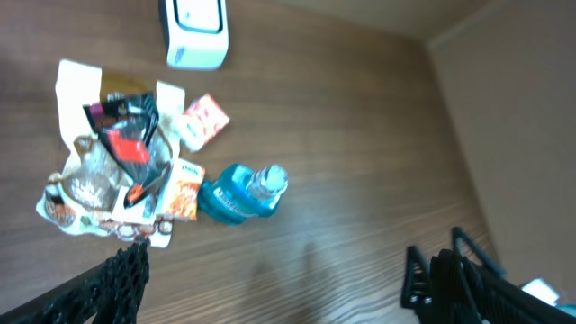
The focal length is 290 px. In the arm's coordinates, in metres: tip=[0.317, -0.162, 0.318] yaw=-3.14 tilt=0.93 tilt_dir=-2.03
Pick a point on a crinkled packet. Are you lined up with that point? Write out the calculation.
Crinkled packet: pixel (76, 203)
Going straight down, the gripper lands at: (151, 264)
Offset right in the image ≈ -0.090 m
Offset up in the image ≈ 0.062 m
Image right, in the arm's axes = (cos(yaw), sin(yaw)) = (cos(-3.14), sin(-3.14)) = (-1.000, -0.002)
Image up, in the arm's axes = (-sin(yaw), cos(yaw)) = (0.002, -1.000)
Move = offset right × image right + offset up × image up = -0.090 × (-1.000, -0.002) + 0.062 × (0.002, -1.000) = (0.090, -0.062) m
Target = tip + move = (0.317, -0.162) + (0.090, -0.062) = (0.407, -0.224) m
Length of the move = √(0.090² + (-0.062)²) = 0.109 m
Lined up (within 0.02 m)? 0.109 ≥ 0.02, so no
